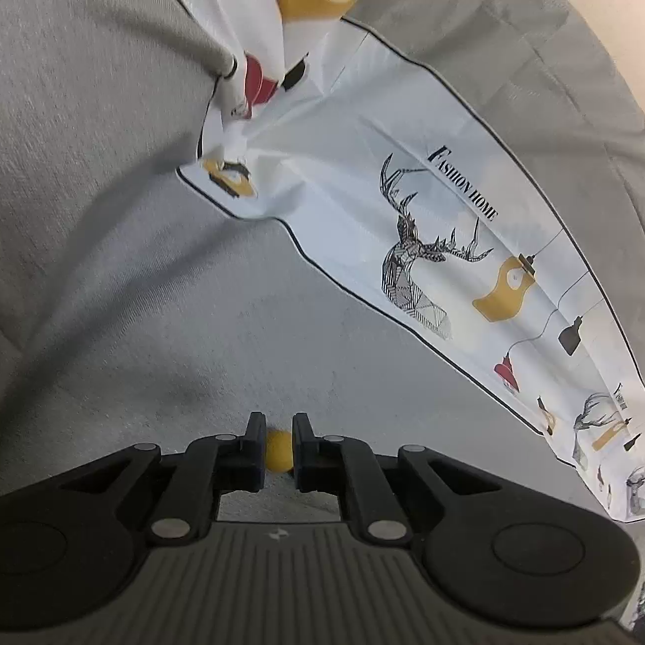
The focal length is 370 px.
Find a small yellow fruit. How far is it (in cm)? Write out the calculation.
Position in the image: (279, 450)
Endpoints: (279, 429), (279, 473)
Apparent size = 473 - 429 = 44 px
Actual size ~ 2.9 cm
Distance from the camera = focal length * actual size / apparent size = 370 * 2.9 / 44 = 24.4 cm
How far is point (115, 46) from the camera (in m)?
0.105
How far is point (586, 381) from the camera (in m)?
0.522
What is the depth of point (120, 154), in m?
0.130
